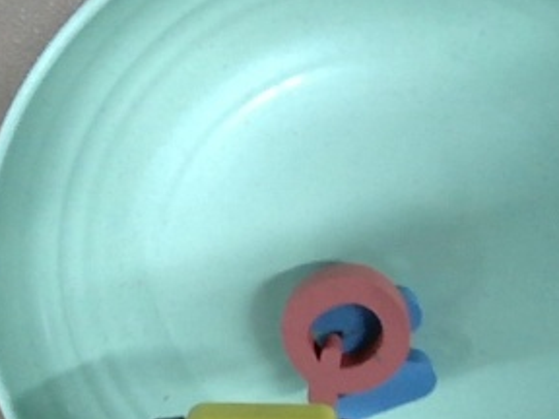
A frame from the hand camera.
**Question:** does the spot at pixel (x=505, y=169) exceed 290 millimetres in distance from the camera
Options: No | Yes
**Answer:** No

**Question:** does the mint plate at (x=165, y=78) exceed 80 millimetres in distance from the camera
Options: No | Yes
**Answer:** Yes

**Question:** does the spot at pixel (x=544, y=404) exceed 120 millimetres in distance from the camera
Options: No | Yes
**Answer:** Yes

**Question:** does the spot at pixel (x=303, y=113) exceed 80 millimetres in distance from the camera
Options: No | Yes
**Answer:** Yes

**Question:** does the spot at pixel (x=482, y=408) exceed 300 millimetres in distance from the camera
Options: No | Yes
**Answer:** No

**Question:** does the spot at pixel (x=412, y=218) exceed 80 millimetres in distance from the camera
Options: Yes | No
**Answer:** Yes

